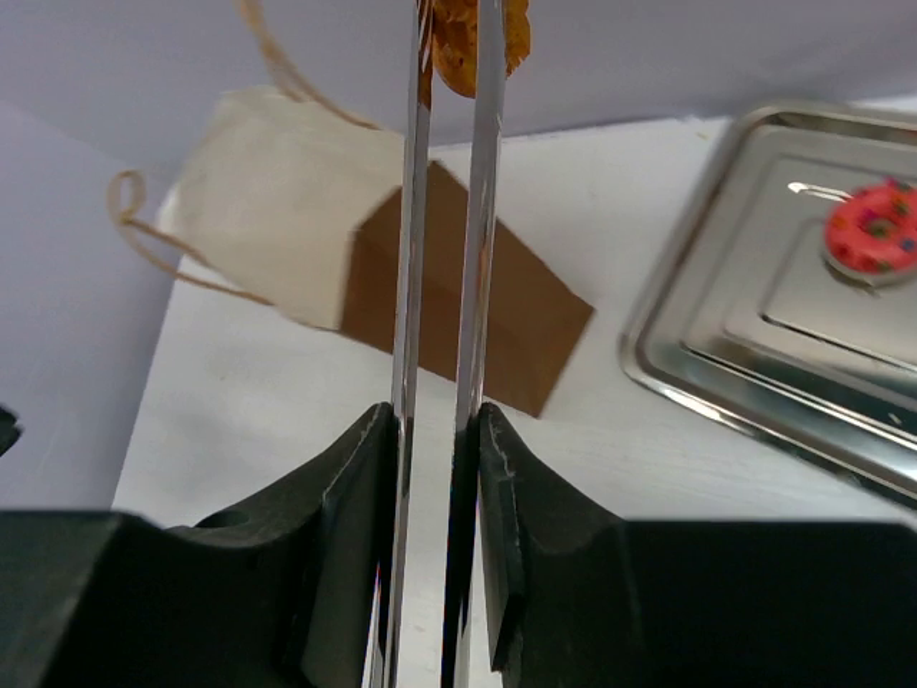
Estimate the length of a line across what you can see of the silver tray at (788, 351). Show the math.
True span ≈ 26.9 cm
Edges: (768, 106), (768, 442)
Span in pixels = 442 − 106 = 336 px
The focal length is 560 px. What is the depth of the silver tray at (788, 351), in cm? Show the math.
Distance from the camera = focal length × true span / span in pixels = 560 × 26.9 / 336 = 44.8 cm
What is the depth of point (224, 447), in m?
0.712
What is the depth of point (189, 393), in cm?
77.6
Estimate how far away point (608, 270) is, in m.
0.501
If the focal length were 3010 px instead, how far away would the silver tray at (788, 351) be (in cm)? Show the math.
Distance from the camera = focal length × true span / span in pixels = 3010 × 26.9 / 336 = 241.0 cm
